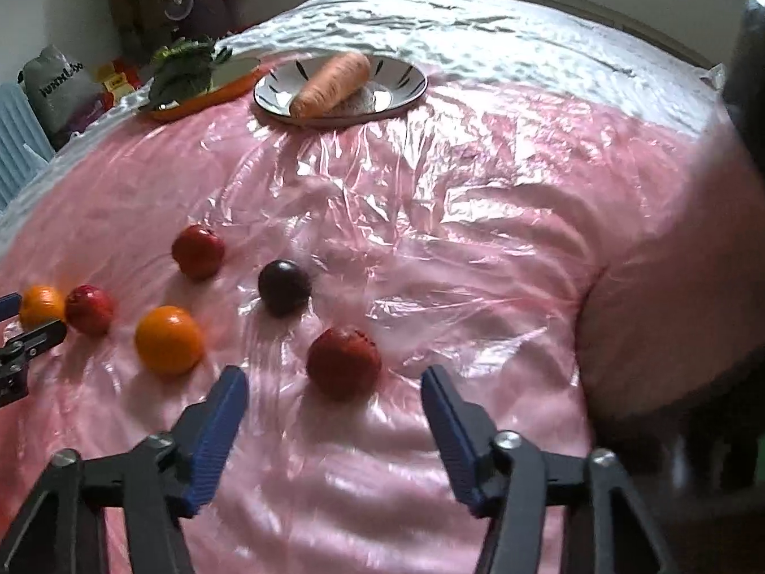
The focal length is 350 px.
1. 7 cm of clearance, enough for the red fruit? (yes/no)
Yes
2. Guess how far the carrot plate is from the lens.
Approximately 35.2 cm
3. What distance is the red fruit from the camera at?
Approximately 14.2 cm
